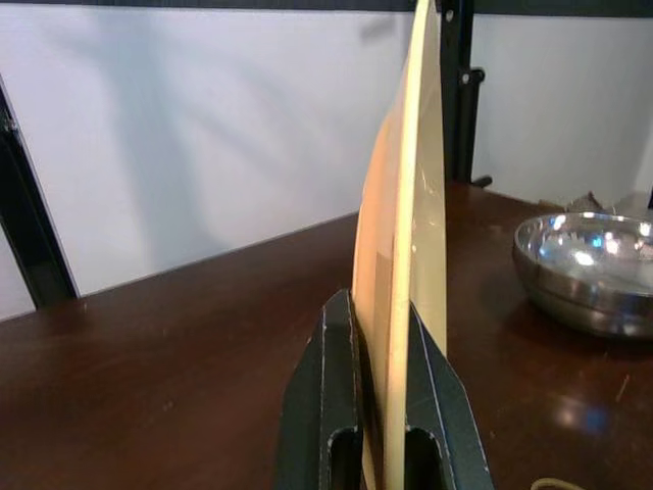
Pick the nearer of the spot at (147,282) and the spot at (650,241). Closer: the spot at (650,241)
Give the depth of the spot at (102,368) relative to the camera. Maybe 36.6 centimetres.
Tell me the distance between the spot at (147,282) and the spot at (517,399). ~41.7 centimetres
The spot at (517,399): more than 50 centimetres from the lens or not? (yes/no) no
Determine whether the spot at (526,241) is located at a distance greater than 20 centimetres from the camera. (yes/no) yes
